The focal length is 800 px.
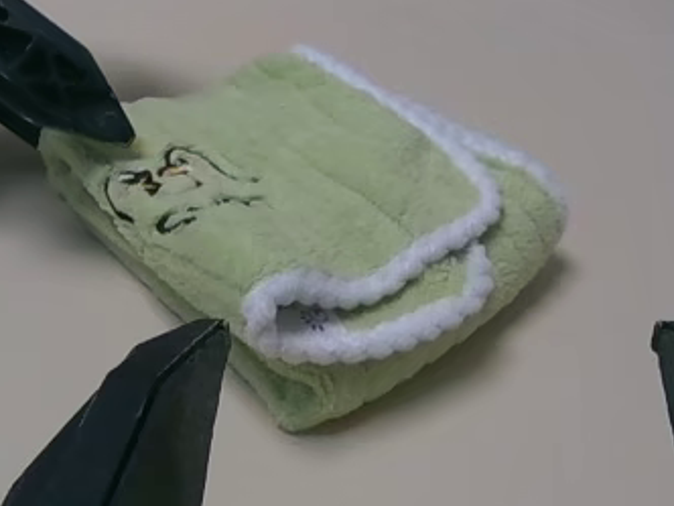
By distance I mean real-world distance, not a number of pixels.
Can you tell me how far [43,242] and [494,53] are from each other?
0.284 m

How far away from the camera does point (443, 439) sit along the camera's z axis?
0.739 feet

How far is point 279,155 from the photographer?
294 mm

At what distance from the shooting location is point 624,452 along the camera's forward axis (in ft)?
0.749

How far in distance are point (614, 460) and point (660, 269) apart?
4.16 inches

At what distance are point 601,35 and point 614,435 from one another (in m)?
0.342

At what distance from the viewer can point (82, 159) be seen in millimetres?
287

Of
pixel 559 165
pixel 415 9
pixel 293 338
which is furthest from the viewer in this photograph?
pixel 415 9

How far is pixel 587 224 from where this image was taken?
1.063ft

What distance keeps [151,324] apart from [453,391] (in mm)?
96

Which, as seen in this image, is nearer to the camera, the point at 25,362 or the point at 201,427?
the point at 201,427

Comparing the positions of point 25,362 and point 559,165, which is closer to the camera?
point 25,362

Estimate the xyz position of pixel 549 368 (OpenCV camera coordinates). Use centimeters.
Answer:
(6.8, 3.8, 25.3)

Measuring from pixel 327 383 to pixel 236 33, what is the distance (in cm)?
27.0

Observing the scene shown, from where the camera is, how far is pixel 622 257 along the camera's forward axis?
0.309 meters

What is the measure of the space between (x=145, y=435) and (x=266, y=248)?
149 millimetres

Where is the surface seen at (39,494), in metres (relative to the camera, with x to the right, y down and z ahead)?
(-0.031, 0.026, 0.085)

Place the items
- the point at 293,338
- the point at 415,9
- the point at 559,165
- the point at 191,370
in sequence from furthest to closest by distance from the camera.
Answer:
the point at 415,9, the point at 559,165, the point at 293,338, the point at 191,370

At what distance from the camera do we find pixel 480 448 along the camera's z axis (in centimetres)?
22.4

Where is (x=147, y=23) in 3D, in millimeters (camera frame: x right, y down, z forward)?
(-101, -122, 437)

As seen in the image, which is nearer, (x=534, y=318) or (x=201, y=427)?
(x=201, y=427)

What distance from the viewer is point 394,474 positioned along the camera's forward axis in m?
0.214

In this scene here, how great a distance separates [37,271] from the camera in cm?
26.8
